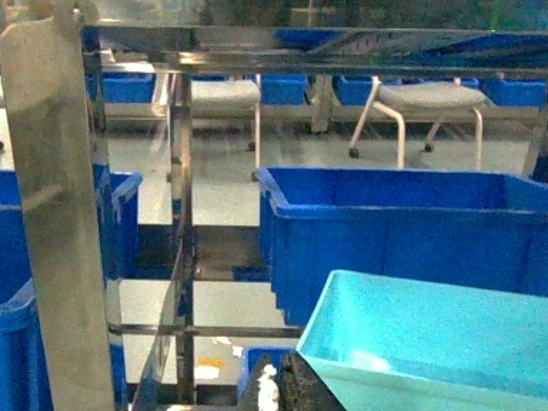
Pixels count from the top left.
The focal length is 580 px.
Depth of the spot at <72, 370> from the viewer? A rough figure will do. Answer in a sentence.
The depth is 12 inches.

What distance separates the bin at <484, 374> from the camera? A rough figure will do. Answer in a sentence.
I'd say 27 inches.

Check whether the distance from the camera to the spot at <383, 326> exceeds 12 inches.
yes

How much more remote from the camera is the spot at <82, 269> than the spot at <291, 401>? A rough figure will do. Tell me briefly.
Around 8 inches deeper.

